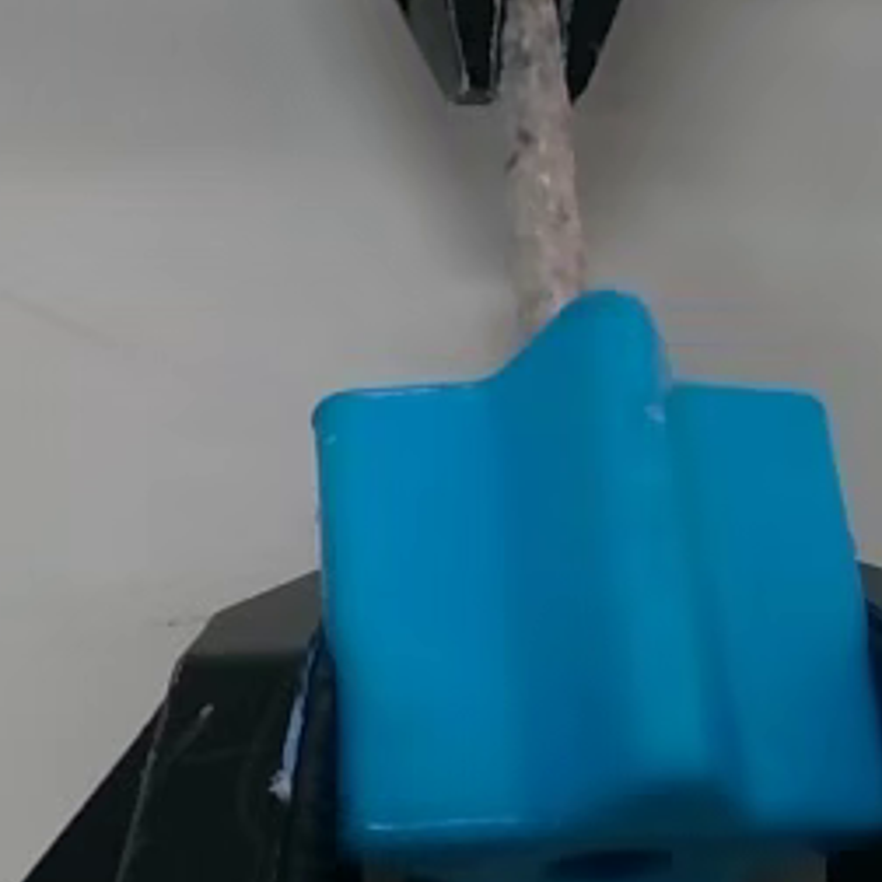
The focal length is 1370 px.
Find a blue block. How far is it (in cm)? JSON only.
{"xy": [600, 617], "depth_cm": 7.2}
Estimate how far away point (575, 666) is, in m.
0.072
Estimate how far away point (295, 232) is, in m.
0.110
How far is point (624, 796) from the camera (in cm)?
6.8
